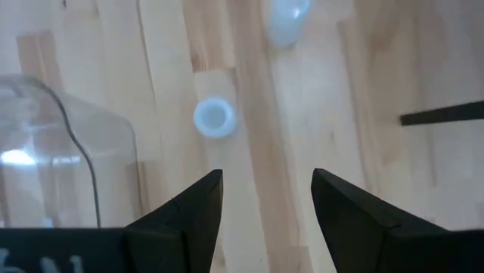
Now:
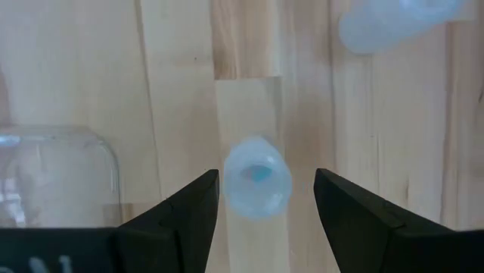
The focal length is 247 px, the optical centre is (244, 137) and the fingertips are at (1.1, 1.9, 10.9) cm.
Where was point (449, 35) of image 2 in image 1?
[341, 31]
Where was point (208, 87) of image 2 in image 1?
[189, 78]
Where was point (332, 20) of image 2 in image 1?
[263, 26]
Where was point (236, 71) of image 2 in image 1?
[206, 65]
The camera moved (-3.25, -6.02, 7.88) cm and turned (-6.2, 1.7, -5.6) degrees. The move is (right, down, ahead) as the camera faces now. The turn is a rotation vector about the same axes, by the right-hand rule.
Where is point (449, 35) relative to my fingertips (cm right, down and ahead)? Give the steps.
In image 1: (341, 31)
Lens distortion: small
Corrected for the turn = (341, 31) rotated by (6.2, -1.7, 5.6) degrees = (349, 10)
Shift in x = 349 - 449 = -100 px
Pixels from centre = 349 - 244 = 105 px
Depth = (focal length * move right - pixels from centre * move ahead) / shift = (247 * (-3.25) - 105 * 7.88) / (-100) = (-802.75 - 827.4) / (-100) = -1630.15 / (-100) = 16.3 cm
Right of the camera: about 13.7 cm
Down from the camera: about -6.8 cm
From the fingertips = (right, down, depth) - fingertips = (13.7, -6.8, 16.3) - (1.1, 1.9, 10.9) = (12.6, -8.7, 5.4) cm
Is that point where the fingertips would close? no
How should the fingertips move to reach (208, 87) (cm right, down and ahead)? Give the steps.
In image 1: (189, 78)
Lens distortion: small
Corrected for the turn = (189, 78) rotated by (6.2, -1.7, 5.6) degrees = (187, 43)
Shift in y = 43 - 87 = -44 px
Pixels from centre = 43 - 137 = -94 px
Depth = (focal length * move down - pixels from centre * move ahead) / shift = (247 * (-6.02) - (-94) * 7.88) / (-44) = (-1486.94 - (-740.72)) / (-44) = -746.22 / (-44) = 17.0 cm
Right of the camera = (x - centre x) * depth / focal length = (208 - 244) * 17.0 / 247 = -2.5 cm
Down from the camera = (y - centre y) * depth / focal length = (87 - 137) * 17.0 / 247 = -3.4 cm
From the fingertips = (right, down, depth) - fingertips = (-2.5, -3.4, 17.0) - (1.1, 1.9, 10.9) = (-3.6, -5.3, 6.1) cm
Is that point where the fingertips would close? no
